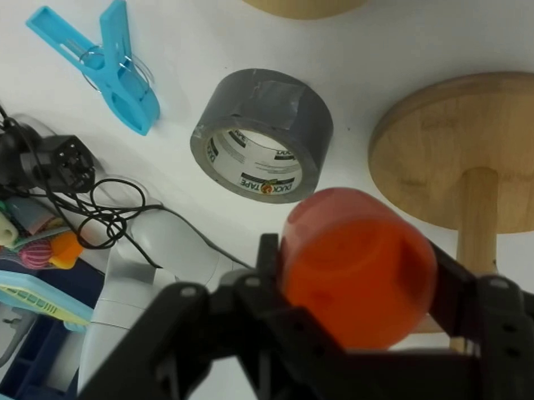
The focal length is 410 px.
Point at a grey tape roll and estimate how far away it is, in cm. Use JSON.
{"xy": [263, 130], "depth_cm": 27.1}
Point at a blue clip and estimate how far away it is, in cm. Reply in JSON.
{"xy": [105, 65], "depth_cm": 30.8}
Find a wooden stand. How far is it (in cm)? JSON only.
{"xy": [496, 147], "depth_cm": 26.1}
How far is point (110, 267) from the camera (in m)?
0.532
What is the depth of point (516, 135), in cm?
25.0
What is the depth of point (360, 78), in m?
0.275
